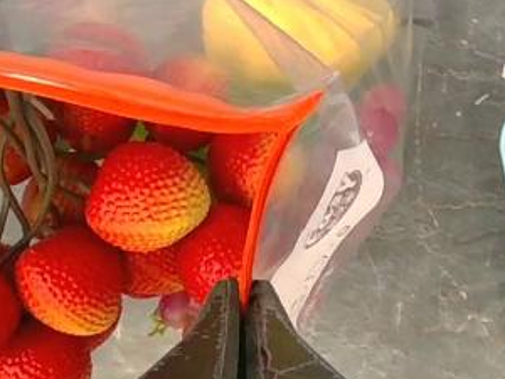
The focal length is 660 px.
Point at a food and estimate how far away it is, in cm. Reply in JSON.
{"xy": [148, 199], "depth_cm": 20.7}
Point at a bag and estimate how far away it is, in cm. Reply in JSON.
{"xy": [26, 199], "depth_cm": 21.6}
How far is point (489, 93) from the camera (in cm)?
32.9
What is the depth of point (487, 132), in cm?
32.9
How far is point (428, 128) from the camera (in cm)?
33.6
